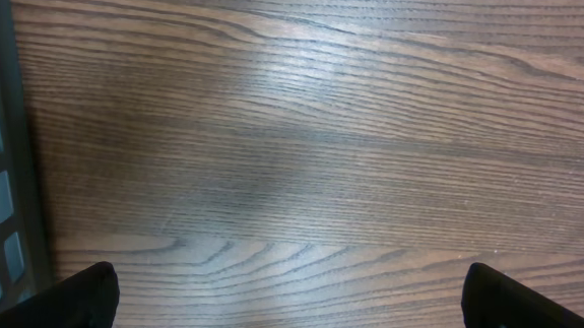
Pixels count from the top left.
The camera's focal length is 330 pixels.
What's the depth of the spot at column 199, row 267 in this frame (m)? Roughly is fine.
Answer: 0.26m
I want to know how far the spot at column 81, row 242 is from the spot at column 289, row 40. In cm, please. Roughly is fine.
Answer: 21cm
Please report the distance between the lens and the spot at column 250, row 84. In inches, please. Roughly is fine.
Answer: 9in
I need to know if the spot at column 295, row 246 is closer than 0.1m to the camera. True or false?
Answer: false
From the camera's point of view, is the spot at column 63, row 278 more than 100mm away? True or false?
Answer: true
